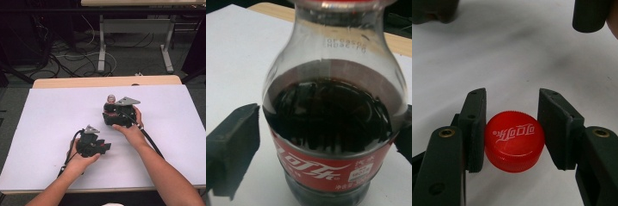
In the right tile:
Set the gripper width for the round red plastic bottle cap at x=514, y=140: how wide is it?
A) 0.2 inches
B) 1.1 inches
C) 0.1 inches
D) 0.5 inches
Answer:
B
